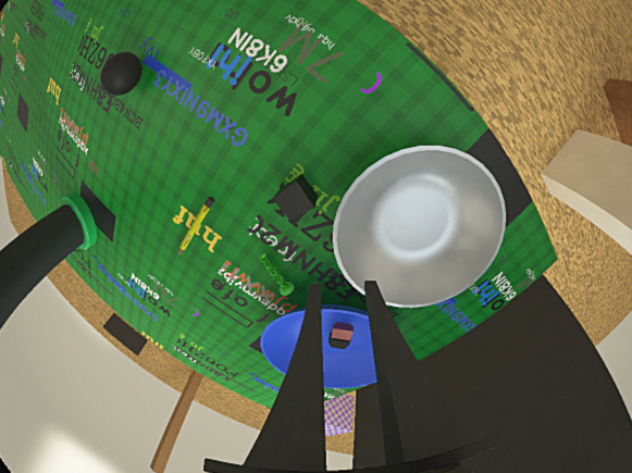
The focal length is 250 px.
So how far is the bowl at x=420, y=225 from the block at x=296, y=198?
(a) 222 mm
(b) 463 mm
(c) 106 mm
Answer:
(c)
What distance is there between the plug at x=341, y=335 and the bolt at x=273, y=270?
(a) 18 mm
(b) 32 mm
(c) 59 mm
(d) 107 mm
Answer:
(d)
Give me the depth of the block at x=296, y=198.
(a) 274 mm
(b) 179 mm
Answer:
(b)
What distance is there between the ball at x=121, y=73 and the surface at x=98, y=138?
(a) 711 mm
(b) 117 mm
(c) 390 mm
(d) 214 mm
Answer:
(b)
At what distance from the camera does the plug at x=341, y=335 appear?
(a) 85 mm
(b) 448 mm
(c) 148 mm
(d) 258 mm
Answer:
(d)
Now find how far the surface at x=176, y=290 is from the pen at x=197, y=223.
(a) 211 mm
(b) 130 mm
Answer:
(b)
